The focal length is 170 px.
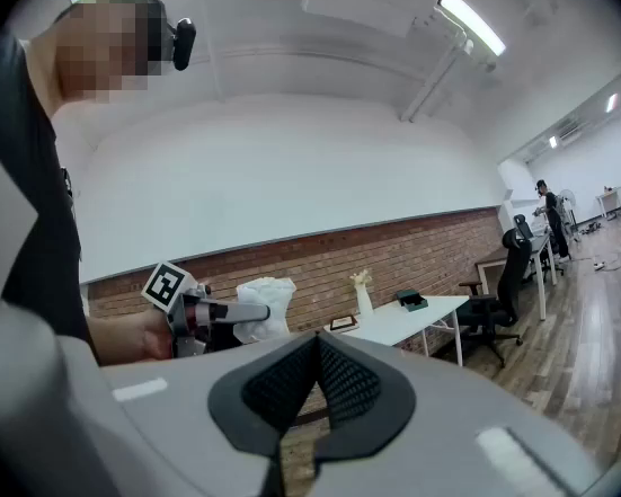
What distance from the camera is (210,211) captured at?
1.096m

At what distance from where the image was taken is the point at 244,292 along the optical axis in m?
0.264

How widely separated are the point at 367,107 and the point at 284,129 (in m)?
1.174

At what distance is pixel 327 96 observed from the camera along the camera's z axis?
62.56 inches

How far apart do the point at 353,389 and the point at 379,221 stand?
1386 mm

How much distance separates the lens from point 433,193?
1.513 metres

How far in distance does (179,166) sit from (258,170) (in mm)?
668

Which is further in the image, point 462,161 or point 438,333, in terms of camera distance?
point 462,161

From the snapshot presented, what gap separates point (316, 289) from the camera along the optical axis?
4.102 feet

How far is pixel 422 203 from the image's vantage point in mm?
1445

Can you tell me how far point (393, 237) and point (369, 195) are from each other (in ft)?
1.490

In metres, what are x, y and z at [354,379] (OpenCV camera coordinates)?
(0.020, 0.062, 0.068)

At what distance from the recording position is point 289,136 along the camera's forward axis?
134.6 cm

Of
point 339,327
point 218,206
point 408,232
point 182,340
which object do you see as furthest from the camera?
point 408,232

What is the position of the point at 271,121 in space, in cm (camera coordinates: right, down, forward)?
(-37.5, -118.2, 135.6)

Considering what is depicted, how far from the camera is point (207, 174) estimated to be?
1145 mm

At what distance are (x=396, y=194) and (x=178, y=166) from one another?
1876 mm

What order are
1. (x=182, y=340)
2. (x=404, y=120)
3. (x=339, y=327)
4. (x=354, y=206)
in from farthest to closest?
1. (x=404, y=120)
2. (x=354, y=206)
3. (x=339, y=327)
4. (x=182, y=340)

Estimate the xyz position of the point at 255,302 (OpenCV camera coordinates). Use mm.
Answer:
(-88, 85, 256)

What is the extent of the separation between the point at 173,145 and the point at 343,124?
1622 millimetres

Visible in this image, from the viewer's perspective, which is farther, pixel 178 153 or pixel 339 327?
pixel 178 153

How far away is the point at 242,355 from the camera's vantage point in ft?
0.234

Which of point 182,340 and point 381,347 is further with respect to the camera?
point 182,340
